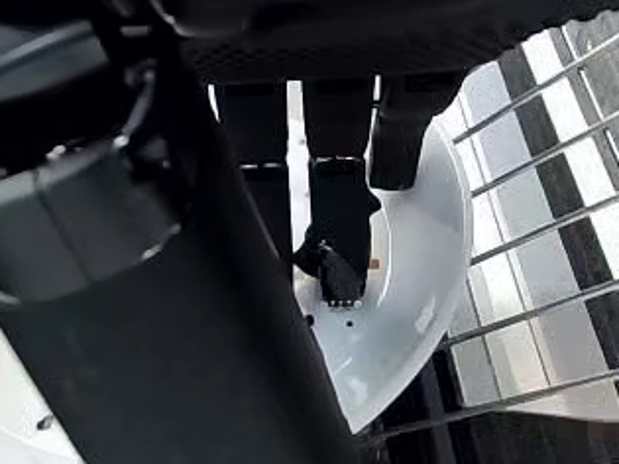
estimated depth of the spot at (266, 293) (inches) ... 2.6
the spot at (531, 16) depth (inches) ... 2.5
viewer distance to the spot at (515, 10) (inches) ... 2.4
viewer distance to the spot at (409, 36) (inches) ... 2.7
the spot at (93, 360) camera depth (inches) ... 2.3
